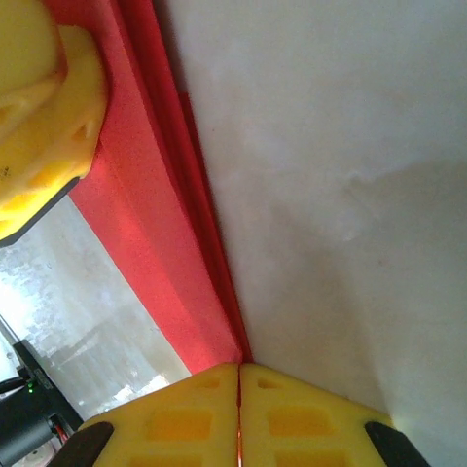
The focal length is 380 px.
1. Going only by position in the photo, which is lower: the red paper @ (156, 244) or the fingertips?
the fingertips
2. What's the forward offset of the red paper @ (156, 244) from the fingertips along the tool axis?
approx. 1.6 centimeters
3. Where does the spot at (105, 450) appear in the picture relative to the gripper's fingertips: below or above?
below
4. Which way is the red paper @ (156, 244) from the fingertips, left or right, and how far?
2.1 centimeters left
